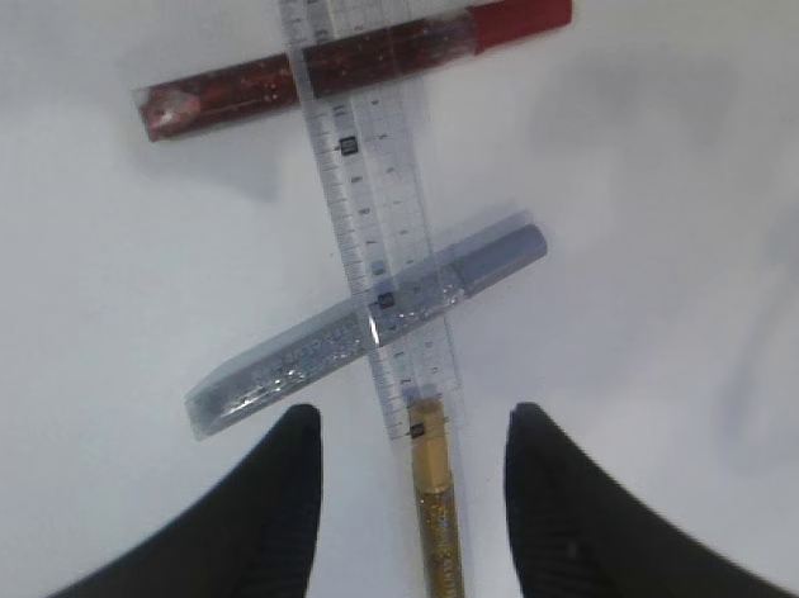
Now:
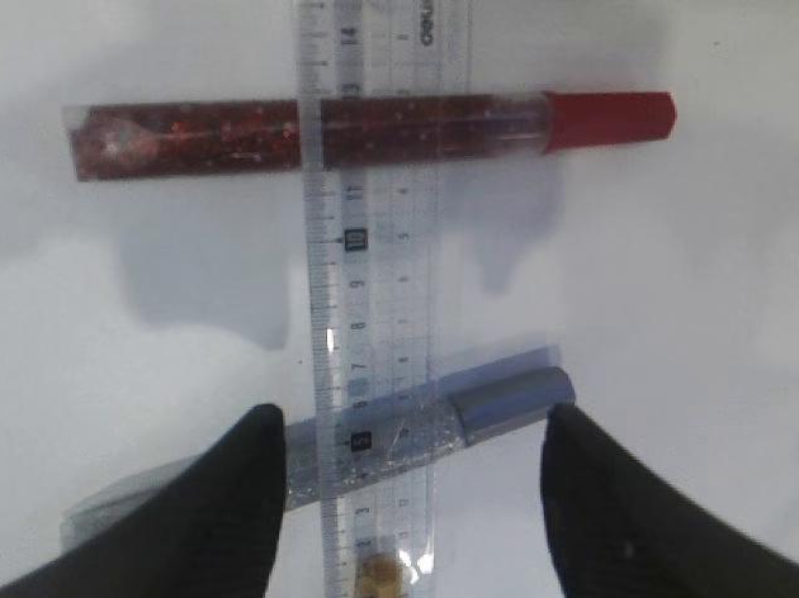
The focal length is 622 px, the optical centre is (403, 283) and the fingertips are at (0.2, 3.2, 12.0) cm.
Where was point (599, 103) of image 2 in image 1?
[508, 6]
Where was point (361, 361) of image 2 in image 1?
[373, 238]
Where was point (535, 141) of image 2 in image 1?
[466, 45]
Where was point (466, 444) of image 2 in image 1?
[467, 294]
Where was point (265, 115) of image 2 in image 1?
[266, 67]
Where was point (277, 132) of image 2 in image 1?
[276, 76]
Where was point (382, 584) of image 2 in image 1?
[427, 414]
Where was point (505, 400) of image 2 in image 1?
[492, 254]
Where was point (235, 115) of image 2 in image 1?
[246, 71]
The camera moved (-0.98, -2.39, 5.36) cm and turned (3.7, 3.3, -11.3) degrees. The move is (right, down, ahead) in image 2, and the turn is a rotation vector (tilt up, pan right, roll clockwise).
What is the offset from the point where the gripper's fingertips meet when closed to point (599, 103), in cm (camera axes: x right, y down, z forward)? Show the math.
In image 1: (508, 6)
Lens distortion: small
Without the rotation = (508, 6) rotated by (-3.7, -3.3, 11.3) degrees = (516, 76)
Shift in x = 516 - 599 = -83 px
Pixels from centre = 516 - 403 = 113 px
Depth = (focal length * move right - pixels from centre * move ahead) / shift = (622 * (-0.98) - 113 * 5.36) / (-83) = (-609.56 - 605.68) / (-83) = -1215.24 / (-83) = 14.6 cm
Right of the camera = (x - centre x) * depth / focal length = (599 - 403) * 14.6 / 622 = 4.6 cm
Down from the camera = (y - centre y) * depth / focal length = (103 - 283) * 14.6 / 622 = -4.2 cm
From the fingertips = (right, down, depth) - fingertips = (4.6, -4.2, 14.6) - (0.2, 3.2, 12.0) = (4.4, -7.4, 2.6) cm
If I closed now, would that point be between the fingertips? no
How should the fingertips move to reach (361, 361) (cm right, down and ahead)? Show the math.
In image 1: (373, 238)
Lens distortion: small
Without the rotation = (373, 238) rotated by (-3.7, -3.3, 11.3) degrees = (343, 269)
Shift in y = 269 - 361 = -92 px
Pixels from centre = 269 - 283 = -14 px
Depth = (focal length * move down - pixels from centre * move ahead) / shift = (622 * (-2.39) - (-14) * 5.36) / (-92) = (-1486.58 - (-75.04)) / (-92) = -1411.54 / (-92) = 15.3 cm
Right of the camera = (x - centre x) * depth / focal length = (361 - 403) * 15.3 / 622 = -1.0 cm
Down from the camera = (y - centre y) * depth / focal length = (361 - 283) * 15.3 / 622 = 1.9 cm
From the fingertips = (right, down, depth) - fingertips = (-1.0, 1.9, 15.3) - (0.2, 3.2, 12.0) = (-1.2, -1.3, 3.3) cm
If I closed now, would that point be between the fingertips? no
